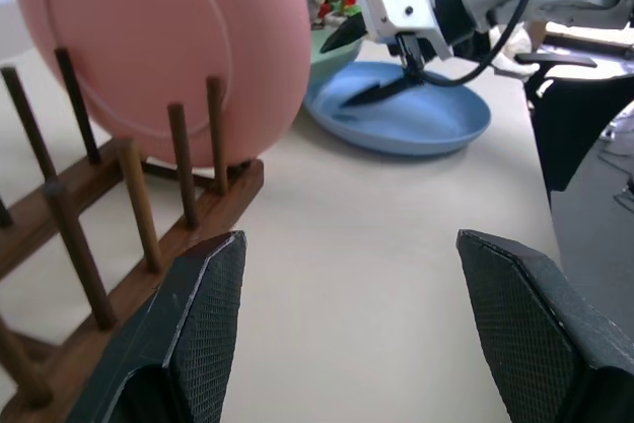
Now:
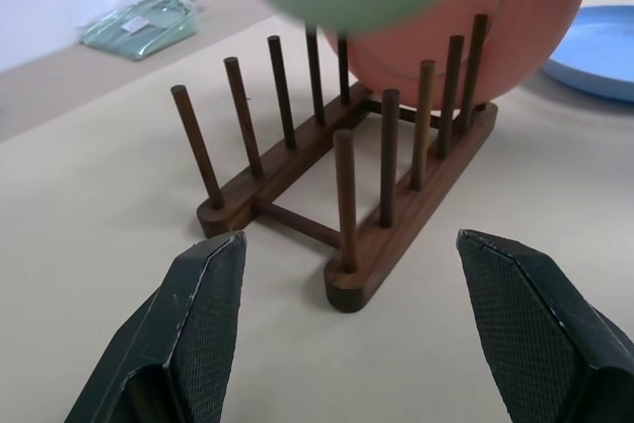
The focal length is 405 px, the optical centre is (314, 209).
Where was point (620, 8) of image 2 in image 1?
[379, 65]
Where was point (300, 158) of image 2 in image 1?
[20, 239]
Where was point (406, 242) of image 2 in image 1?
hidden
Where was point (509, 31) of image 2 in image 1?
[246, 94]
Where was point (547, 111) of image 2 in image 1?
[314, 163]
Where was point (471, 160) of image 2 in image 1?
[234, 223]
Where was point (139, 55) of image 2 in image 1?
out of view
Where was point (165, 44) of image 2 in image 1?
out of view
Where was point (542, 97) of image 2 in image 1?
[311, 149]
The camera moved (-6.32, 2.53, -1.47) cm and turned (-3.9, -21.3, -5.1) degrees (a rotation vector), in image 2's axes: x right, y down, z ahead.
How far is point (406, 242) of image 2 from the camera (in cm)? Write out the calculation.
Same point in image 1: hidden, so can't triangulate
Estimated depth ≈ 22.6 cm
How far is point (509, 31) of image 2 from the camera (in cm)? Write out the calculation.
Same point in image 1: (246, 94)
Lens distortion: small
With the camera's turn undone = (246, 94) rotated by (3.9, 21.3, 5.1) degrees = (411, 63)
Disparity in x = 411 − 509 = -98 px
Pixels from centre = 411 − 314 = 97 px
Depth = (focal length × move right − pixels from centre × move ahead) / disparity = (405 × (-6.32) − 97 × (-1.47)) / (-98) = (-2559.6 − (-142.59)) / (-98) = -2417.01 / (-98) = 24.7 cm
